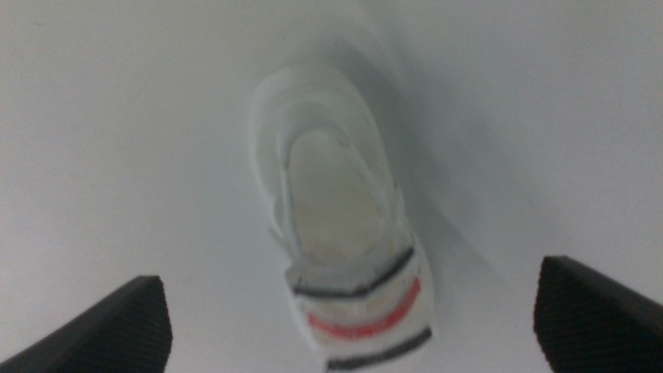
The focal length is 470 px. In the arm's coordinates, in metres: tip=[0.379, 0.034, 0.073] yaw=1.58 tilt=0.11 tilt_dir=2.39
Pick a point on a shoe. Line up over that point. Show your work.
Shoe: pixel (342, 260)
Where the gripper would land: (330, 213)
Offset right in the image ≈ 0.003 m
Offset up in the image ≈ -0.019 m
Image right, in the arm's axes = (cos(yaw), sin(yaw)) = (cos(1.58), sin(1.58)) = (-0.009, 1.000)
Image up, in the arm's axes = (-sin(yaw), cos(yaw)) = (-1.000, -0.009)
Move = offset right × image right + offset up × image up = 0.003 × (-0.009, 1.000) + (-0.019) × (-1.000, -0.009) = (0.019, 0.003) m
New position = tip + move = (0.379, 0.034) + (0.019, 0.003) = (0.398, 0.037) m
Length of the move = √(0.019² + 0.003²) = 0.019 m
Already lined up (within 0.02 m)? 0.019 < 0.02, so yes
